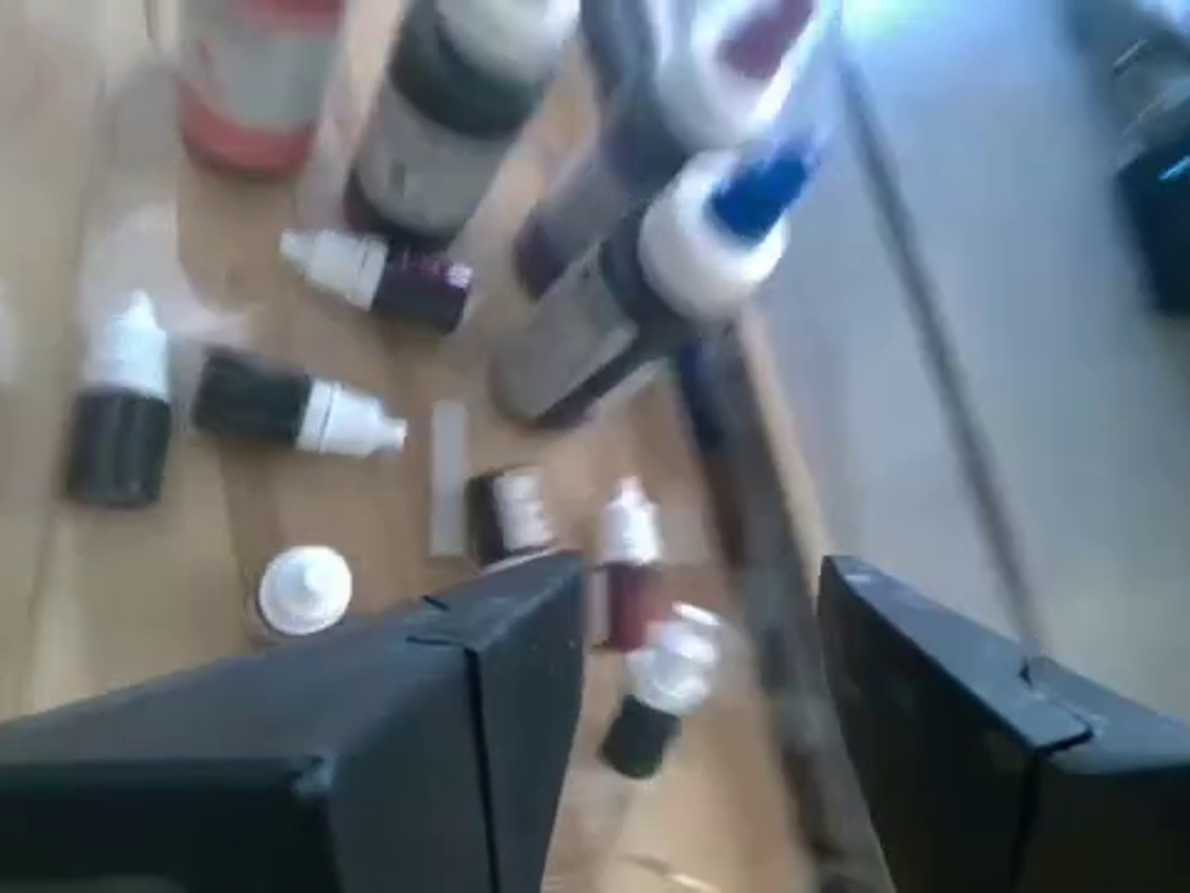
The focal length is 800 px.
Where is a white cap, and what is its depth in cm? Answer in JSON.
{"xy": [306, 586], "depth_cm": 17.7}
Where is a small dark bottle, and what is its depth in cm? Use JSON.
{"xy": [117, 450], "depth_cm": 17.8}
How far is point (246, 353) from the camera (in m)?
0.20
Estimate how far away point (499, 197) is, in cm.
24.9
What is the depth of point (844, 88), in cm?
175.3
